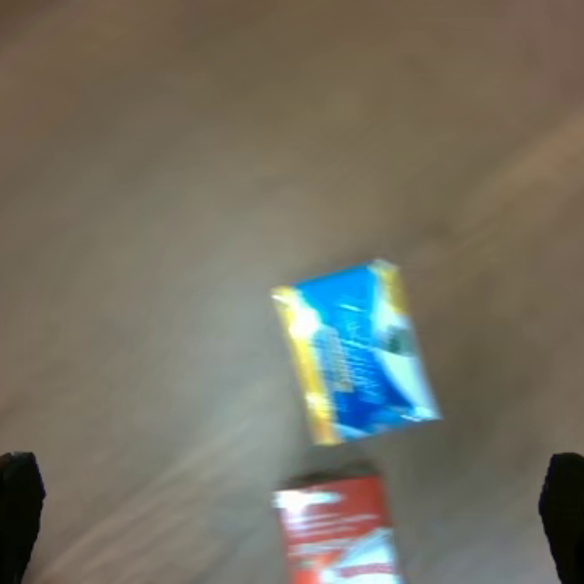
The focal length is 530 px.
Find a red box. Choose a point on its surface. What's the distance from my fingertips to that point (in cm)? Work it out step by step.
Where the fingertips would meet: pixel (282, 483), depth ≈ 9.5 cm
Red box: pixel (338, 532), depth ≈ 34.1 cm
Forward = object depth − fingertip depth = 34.1 − 9.5 = 24.6 cm
Right of the fingertips ≈ 3.6 cm
Down from the fingertips ≈ 12.3 cm
Total distance = √(forward² + right² + down²) = √(24.6² + 3.6² + 12.3²) = 27.7 cm
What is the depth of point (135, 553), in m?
0.379
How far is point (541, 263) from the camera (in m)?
0.384
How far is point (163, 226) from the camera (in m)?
0.405
